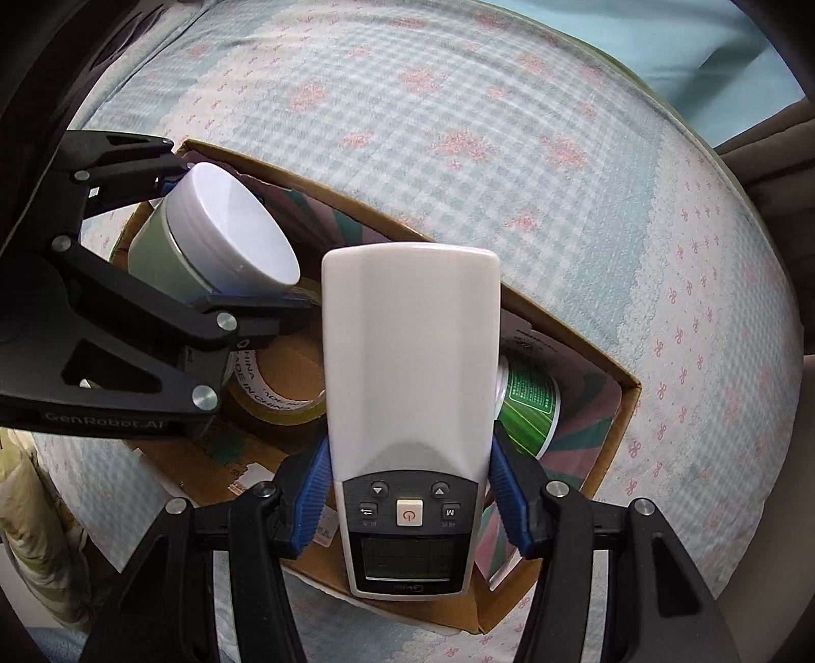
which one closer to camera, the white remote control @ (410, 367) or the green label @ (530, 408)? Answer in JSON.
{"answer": "white remote control"}
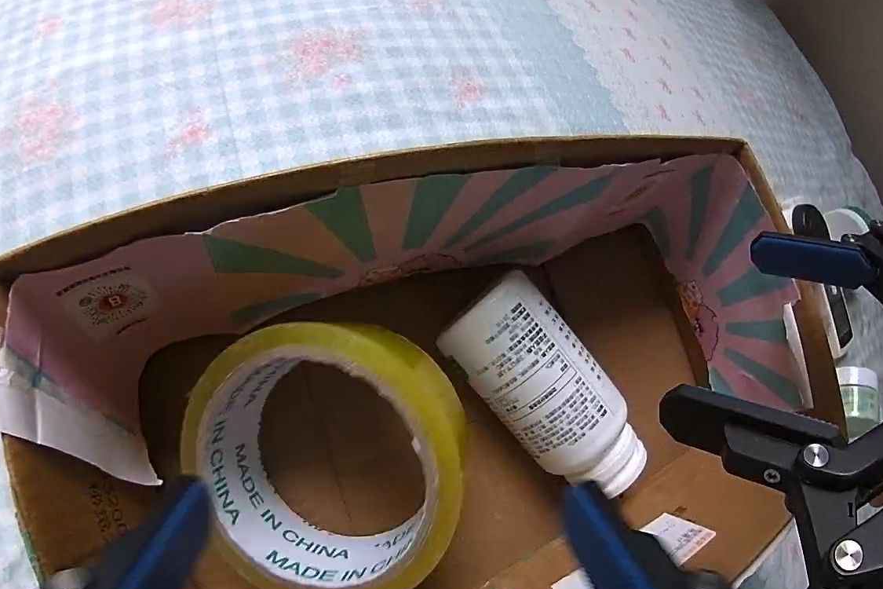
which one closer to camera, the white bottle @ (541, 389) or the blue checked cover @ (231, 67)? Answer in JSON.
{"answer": "white bottle"}
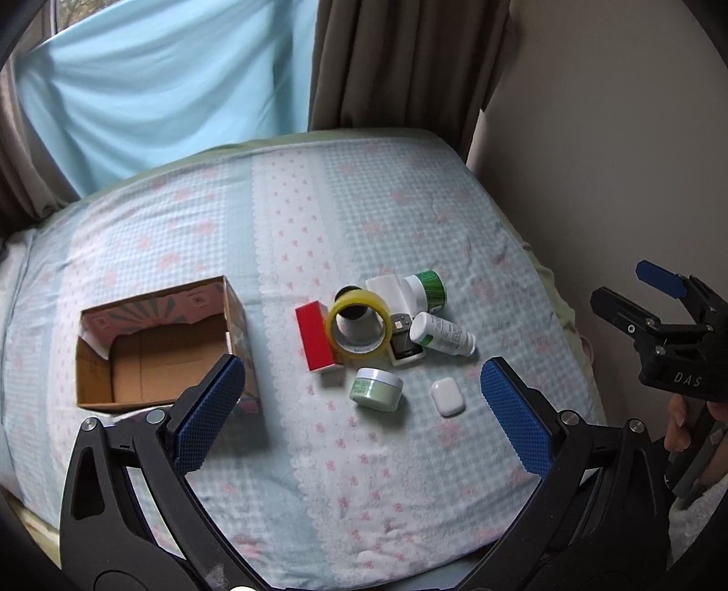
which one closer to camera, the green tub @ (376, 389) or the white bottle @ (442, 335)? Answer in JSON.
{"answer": "green tub"}
